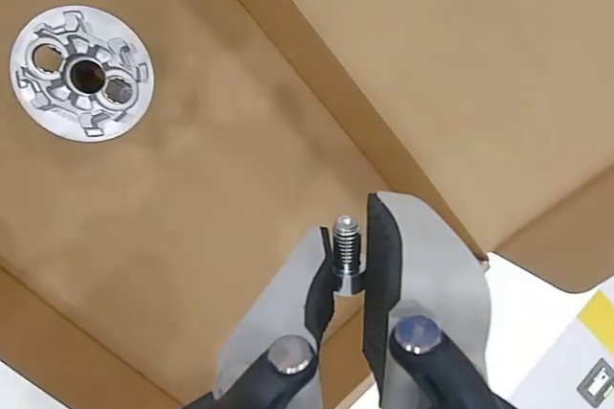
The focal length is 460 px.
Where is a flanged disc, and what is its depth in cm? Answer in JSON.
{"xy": [81, 74], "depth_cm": 19.9}
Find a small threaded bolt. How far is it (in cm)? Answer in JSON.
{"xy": [345, 253], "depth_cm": 11.6}
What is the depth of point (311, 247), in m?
0.11
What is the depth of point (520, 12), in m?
0.22
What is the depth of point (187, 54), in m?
0.26
